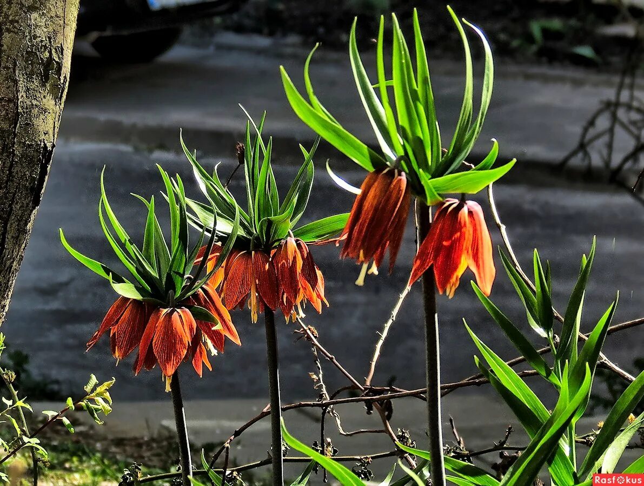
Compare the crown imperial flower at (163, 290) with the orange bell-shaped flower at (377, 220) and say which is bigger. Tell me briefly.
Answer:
The crown imperial flower, at its longest.
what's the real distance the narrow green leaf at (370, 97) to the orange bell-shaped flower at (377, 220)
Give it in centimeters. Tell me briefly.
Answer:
6.1cm
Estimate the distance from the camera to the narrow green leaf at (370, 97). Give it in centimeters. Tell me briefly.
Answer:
50.6cm or so.
